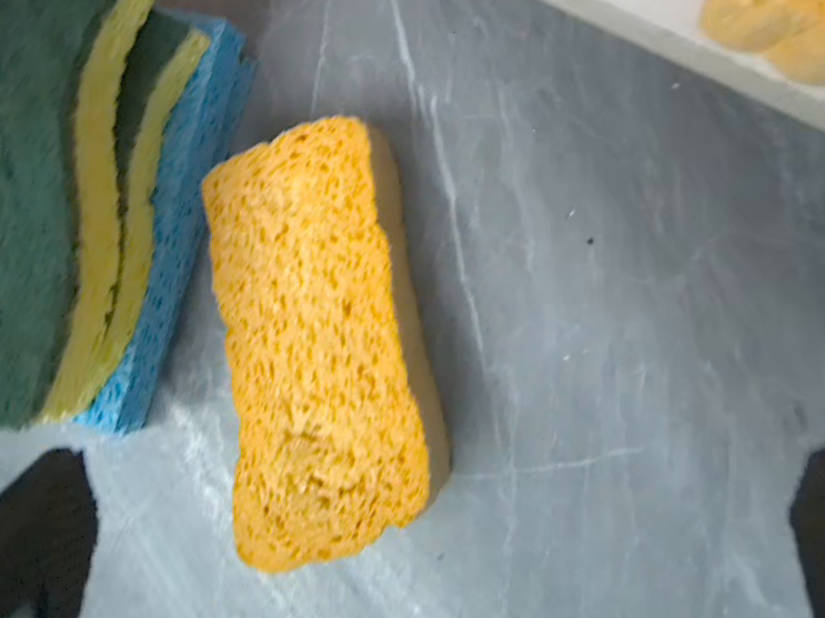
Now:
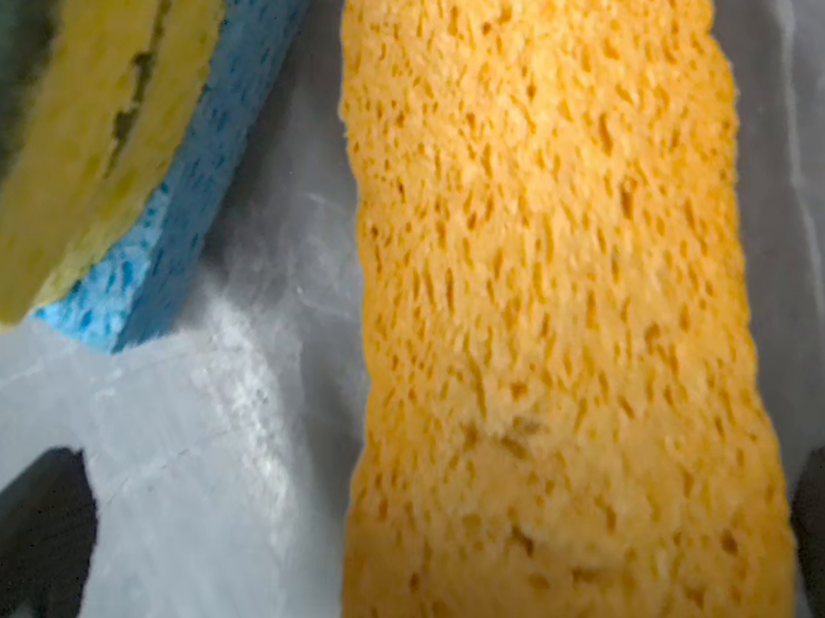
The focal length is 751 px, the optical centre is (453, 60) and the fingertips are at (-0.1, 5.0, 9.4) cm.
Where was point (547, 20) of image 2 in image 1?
[304, 228]
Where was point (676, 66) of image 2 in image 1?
[363, 241]
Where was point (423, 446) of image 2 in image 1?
[265, 445]
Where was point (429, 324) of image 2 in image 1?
[263, 385]
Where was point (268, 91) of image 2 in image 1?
[185, 280]
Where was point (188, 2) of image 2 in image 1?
[133, 253]
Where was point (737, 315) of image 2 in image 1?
[397, 353]
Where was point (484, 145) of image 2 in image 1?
[281, 294]
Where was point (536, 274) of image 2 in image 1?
[309, 352]
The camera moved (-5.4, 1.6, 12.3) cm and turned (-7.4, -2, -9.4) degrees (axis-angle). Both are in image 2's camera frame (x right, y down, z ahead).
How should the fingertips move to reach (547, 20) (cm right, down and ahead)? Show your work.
Match in image 1: (304, 228)
Lens distortion: small
Without the rotation = (304, 228) rotated by (7.4, 2, 9.4) degrees = (316, 105)
Disparity in x = 316 - 547 = -231 px
Pixels from centre = 316 - 453 = -137 px
Depth = (focal length * move right - pixels from centre * move ahead) / disparity = (751 * (-5.4) - (-137) * 12.3) / (-231) = (-4055.4 - (-1685.1)) / (-231) = -2370.3 / (-231) = 10.3 cm
Right of the camera = (x - centre x) * depth / focal length = (547 - 453) * 10.3 / 751 = 1.3 cm
Down from the camera = (y - centre y) * depth / focal length = (20 - 60) * 10.3 / 751 = -0.5 cm
Offset = (right, down, depth) - fingertips = (1.3, -0.5, 10.3) - (-0.1, 5.0, 9.4) = (1.4, -5.5, 0.9) cm
Between the fingers? no
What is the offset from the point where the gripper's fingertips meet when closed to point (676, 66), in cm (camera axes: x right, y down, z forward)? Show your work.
Match in image 1: (363, 241)
Lens distortion: small
Without the rotation = (363, 241) rotated by (7.4, 2, 9.4) degrees = (371, 126)
Disparity in x = 371 - 676 = -305 px
Pixels from centre = 371 - 453 = -82 px
Depth = (focal length * move right - pixels from centre * move ahead) / disparity = (751 * (-5.4) - (-82) * 12.3) / (-305) = (-4055.4 - (-1008.6)) / (-305) = -3046.8 / (-305) = 10.0 cm
Right of the camera = (x - centre x) * depth / focal length = (676 - 453) * 10.0 / 751 = 3.0 cm
Down from the camera = (y - centre y) * depth / focal length = (66 - 60) * 10.0 / 751 = 0.1 cm
Offset = (right, down, depth) - fingertips = (3.0, 0.1, 10.0) - (-0.1, 5.0, 9.4) = (3.1, -4.9, 0.6) cm
Between the fingers? no
